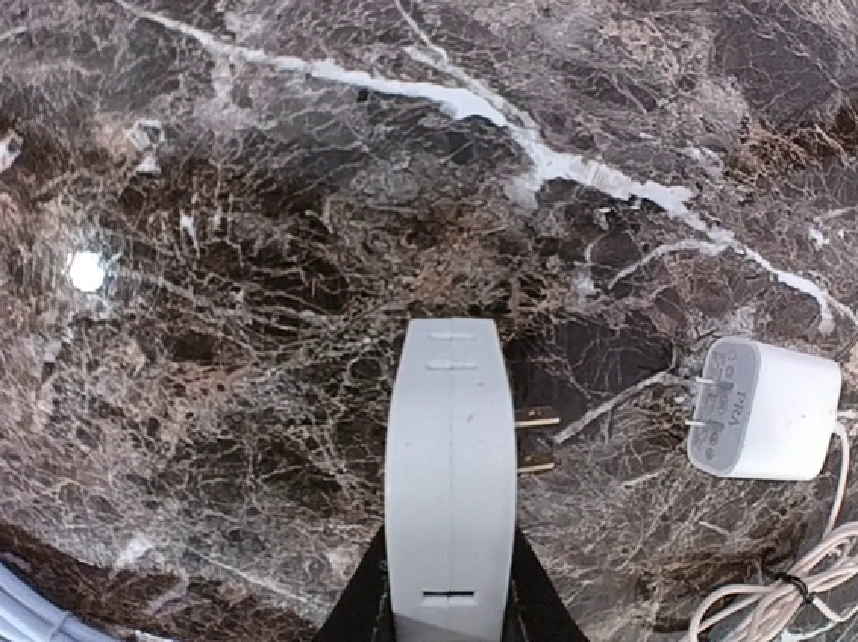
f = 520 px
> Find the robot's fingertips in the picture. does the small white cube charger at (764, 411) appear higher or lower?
Higher.
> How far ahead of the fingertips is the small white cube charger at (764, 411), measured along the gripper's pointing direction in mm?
Approx. 37 mm.
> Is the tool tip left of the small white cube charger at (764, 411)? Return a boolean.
True
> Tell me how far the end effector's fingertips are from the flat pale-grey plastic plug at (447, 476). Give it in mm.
Approx. 37 mm.
